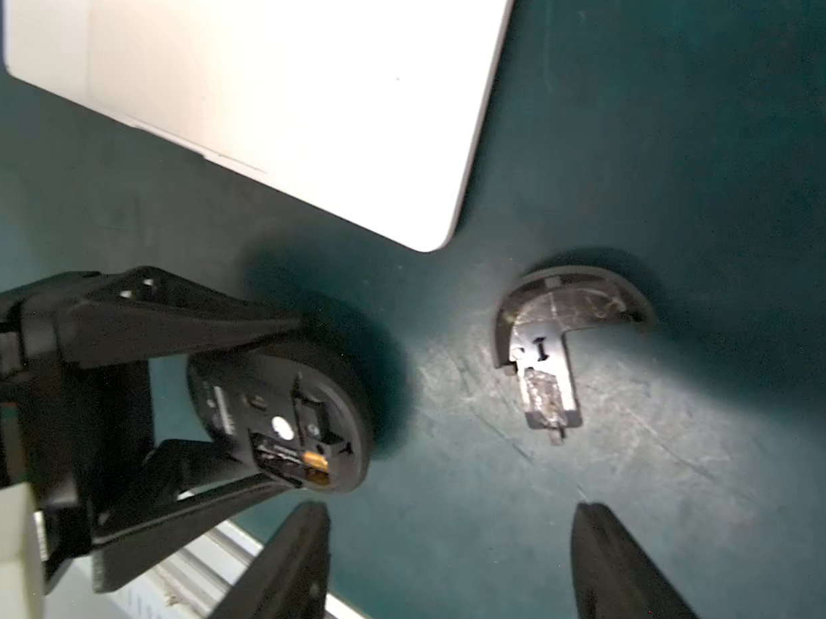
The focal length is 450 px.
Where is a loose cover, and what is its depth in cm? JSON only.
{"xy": [548, 328], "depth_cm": 15.4}
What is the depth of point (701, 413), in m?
0.139
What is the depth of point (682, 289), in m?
0.137
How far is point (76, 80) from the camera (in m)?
0.249
